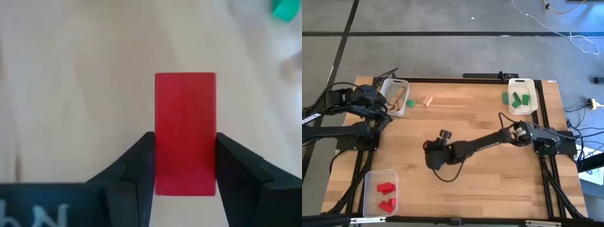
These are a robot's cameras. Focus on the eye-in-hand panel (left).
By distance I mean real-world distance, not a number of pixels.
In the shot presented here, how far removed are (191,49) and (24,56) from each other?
0.486 feet

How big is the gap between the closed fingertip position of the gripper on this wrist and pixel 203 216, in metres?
0.09

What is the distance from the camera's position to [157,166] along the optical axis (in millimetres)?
98

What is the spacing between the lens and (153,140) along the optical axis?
99 mm

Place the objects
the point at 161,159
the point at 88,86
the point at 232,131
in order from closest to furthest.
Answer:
the point at 161,159
the point at 88,86
the point at 232,131

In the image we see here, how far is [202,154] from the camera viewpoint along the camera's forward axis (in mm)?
96

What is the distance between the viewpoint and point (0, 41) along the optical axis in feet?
0.51

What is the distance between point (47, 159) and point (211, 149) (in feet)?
0.36

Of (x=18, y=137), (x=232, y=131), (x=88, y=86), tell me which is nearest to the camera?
(x=18, y=137)

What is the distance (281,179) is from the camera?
2.35 inches

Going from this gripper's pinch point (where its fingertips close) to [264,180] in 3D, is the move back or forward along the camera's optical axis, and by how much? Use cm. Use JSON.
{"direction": "back", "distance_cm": 4.9}

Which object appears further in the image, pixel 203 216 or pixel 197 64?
pixel 197 64

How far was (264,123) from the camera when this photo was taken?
20.6cm

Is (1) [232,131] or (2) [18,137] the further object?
(1) [232,131]

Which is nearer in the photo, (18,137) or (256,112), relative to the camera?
(18,137)

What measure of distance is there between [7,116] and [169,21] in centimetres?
16.6

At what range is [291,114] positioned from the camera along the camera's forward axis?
8.75 inches

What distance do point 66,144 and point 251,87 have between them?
191 millimetres

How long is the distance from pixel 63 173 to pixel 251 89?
19.6 cm

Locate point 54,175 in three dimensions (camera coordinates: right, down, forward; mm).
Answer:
(-64, 41, 139)

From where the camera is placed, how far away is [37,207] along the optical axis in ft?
0.12

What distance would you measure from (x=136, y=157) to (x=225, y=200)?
40 millimetres

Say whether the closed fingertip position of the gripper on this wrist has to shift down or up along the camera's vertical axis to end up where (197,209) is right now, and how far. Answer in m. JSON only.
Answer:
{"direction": "down", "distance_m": 0.058}

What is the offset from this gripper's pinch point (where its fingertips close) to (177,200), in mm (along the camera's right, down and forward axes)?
(4, 49, 49)

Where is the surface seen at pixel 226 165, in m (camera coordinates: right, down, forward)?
(0.030, 0.020, 0.079)

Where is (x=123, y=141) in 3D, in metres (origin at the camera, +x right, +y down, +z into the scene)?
(-0.021, 0.021, 0.159)

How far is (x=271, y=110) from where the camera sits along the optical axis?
0.704ft
